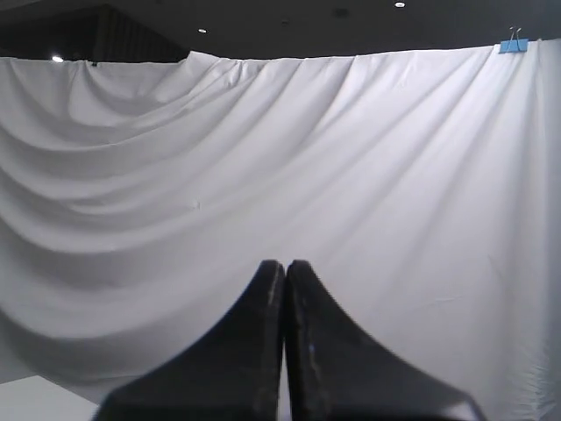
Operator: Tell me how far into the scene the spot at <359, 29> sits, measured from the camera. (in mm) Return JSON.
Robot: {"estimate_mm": 2262}
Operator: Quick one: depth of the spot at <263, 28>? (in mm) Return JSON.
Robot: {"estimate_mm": 2484}
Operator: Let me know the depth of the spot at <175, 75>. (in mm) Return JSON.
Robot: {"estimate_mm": 1095}
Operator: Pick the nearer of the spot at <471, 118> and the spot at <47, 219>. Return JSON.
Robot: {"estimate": "spot at <471, 118>"}
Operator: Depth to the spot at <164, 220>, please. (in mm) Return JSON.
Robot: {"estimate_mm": 1077}
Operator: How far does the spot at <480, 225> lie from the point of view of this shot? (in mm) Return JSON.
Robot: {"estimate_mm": 860}
